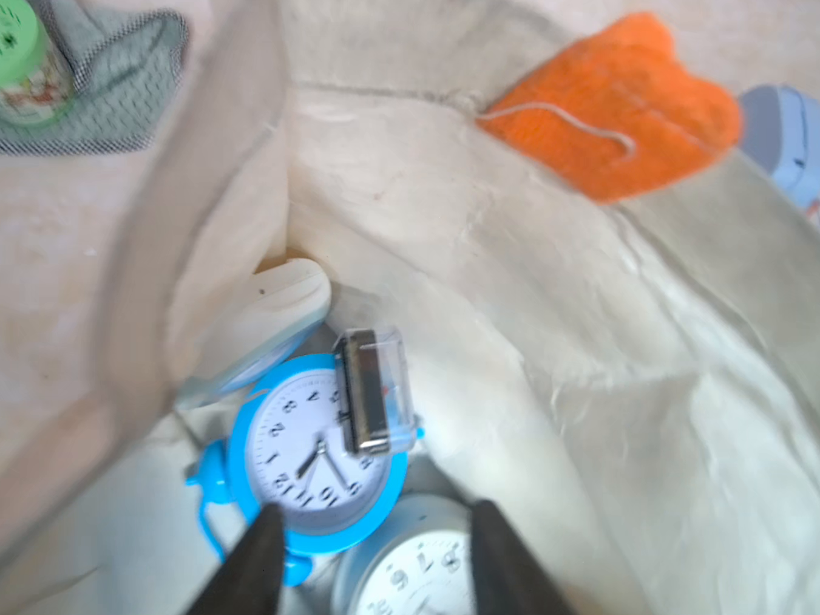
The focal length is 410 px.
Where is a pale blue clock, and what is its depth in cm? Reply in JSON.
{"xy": [281, 461], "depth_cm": 24.6}
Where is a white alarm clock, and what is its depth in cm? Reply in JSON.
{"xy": [403, 584], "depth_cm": 23.0}
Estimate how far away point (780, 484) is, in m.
0.116
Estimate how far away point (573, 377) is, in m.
0.171
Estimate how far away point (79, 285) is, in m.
0.290
